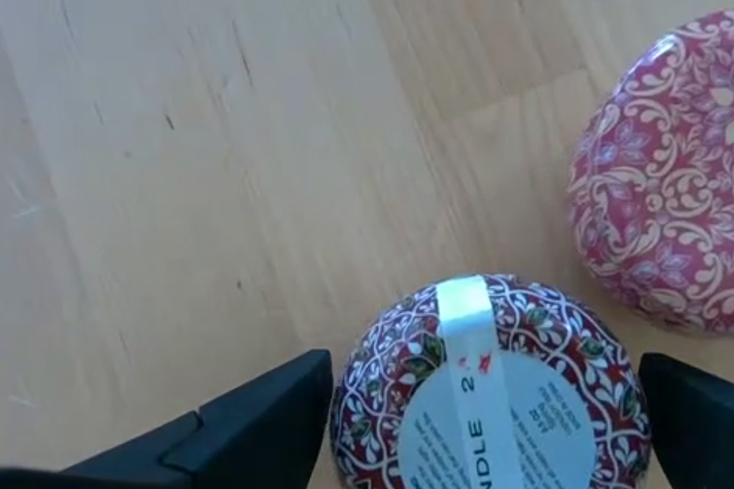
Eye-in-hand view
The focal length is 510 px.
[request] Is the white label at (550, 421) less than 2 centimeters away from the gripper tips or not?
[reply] no
